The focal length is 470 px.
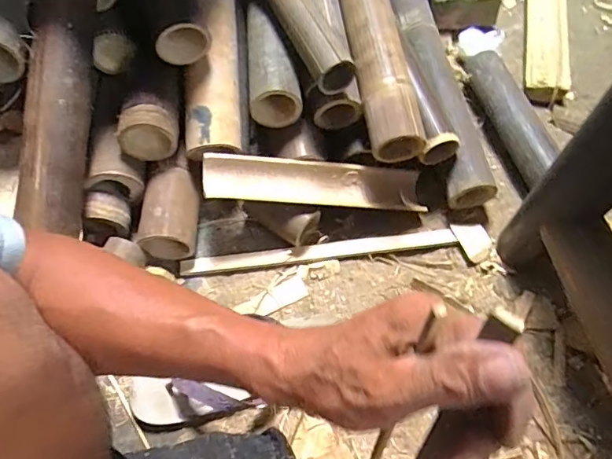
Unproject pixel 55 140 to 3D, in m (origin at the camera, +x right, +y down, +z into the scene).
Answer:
(-0.279, -0.099, 0.526)

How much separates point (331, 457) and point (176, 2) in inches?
22.24

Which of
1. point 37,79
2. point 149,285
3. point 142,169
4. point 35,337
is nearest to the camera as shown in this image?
point 35,337

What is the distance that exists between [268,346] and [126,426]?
35.0 cm

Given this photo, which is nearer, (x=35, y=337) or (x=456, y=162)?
(x=35, y=337)

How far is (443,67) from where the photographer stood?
2.391 ft

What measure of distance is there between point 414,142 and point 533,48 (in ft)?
1.274

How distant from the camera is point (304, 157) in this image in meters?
0.627

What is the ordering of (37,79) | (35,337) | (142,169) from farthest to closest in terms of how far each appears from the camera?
1. (142,169)
2. (37,79)
3. (35,337)

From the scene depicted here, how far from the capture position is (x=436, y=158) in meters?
0.625

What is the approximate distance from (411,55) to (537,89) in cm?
22.2

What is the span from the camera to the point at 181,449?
49.5 cm

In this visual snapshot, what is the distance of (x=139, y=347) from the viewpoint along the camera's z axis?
0.943ft

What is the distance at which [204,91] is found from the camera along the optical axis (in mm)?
607

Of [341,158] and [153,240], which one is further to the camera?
[341,158]

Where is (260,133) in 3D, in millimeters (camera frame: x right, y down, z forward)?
(-68, -146, 716)

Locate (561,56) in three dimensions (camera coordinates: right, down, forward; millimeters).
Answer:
(419, -284, 775)

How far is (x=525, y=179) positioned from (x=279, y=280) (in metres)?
0.368

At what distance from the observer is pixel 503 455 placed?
1.744 feet

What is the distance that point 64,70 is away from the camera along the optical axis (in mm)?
540

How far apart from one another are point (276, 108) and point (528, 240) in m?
0.355

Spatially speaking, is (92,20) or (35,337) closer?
(35,337)

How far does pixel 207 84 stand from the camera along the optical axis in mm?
605
